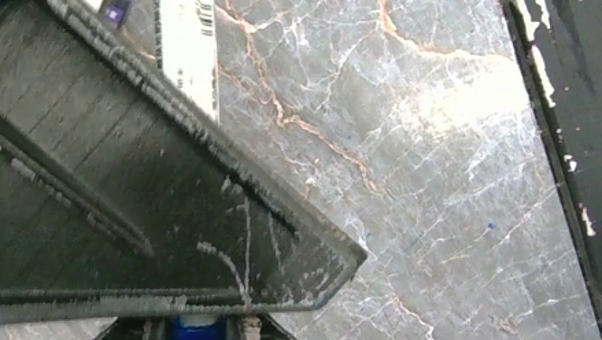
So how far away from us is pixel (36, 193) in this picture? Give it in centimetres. Approx. 9 centimetres.
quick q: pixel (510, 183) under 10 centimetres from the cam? No.
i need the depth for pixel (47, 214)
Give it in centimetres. Approx. 9 centimetres.
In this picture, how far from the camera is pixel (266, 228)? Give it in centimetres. Approx. 10 centimetres.
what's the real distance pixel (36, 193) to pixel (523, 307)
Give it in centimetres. Approx. 29 centimetres.
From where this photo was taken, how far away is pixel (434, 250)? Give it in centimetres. Approx. 32 centimetres.
